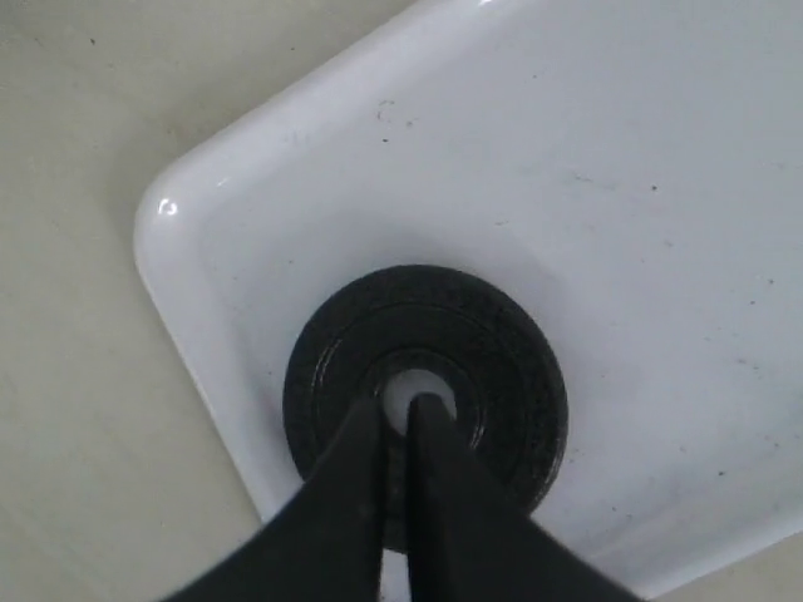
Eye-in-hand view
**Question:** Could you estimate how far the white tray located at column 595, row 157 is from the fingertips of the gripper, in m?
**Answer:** 0.128 m.

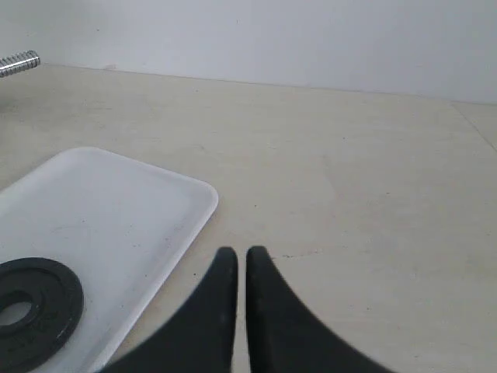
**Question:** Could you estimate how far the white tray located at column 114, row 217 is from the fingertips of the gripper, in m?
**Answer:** 0.283 m.

